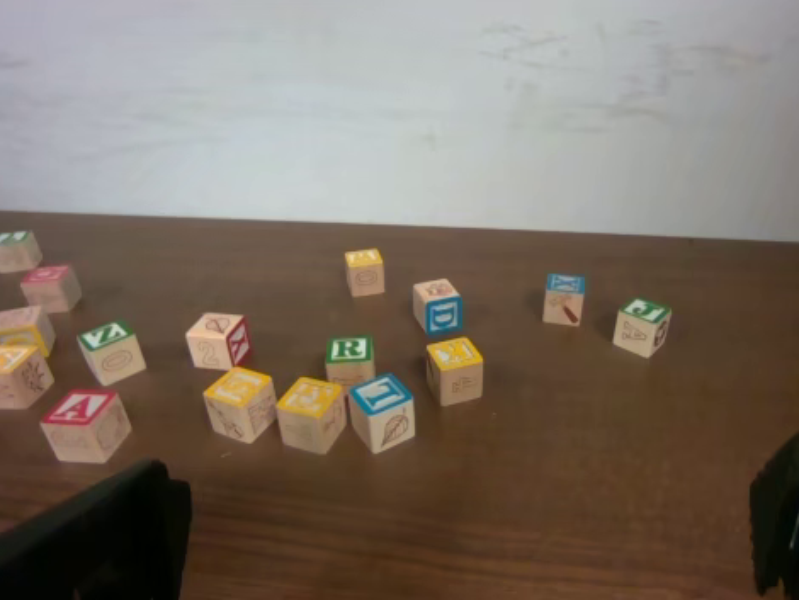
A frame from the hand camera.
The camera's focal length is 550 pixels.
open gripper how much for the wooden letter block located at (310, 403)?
42 mm.
